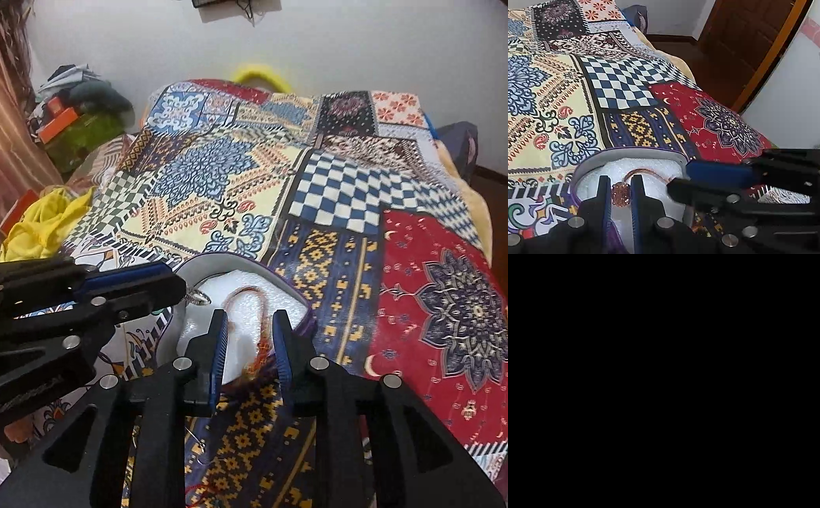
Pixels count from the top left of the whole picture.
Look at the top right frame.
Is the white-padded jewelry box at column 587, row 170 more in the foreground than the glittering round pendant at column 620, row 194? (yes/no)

No.

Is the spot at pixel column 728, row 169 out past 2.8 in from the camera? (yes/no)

Yes.

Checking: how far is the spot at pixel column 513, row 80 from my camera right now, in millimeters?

183

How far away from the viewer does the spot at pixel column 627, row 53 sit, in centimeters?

46.7

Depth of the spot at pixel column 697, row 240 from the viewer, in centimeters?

7.0

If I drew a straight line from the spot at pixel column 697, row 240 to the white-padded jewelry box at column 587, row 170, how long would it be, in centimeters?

11.0

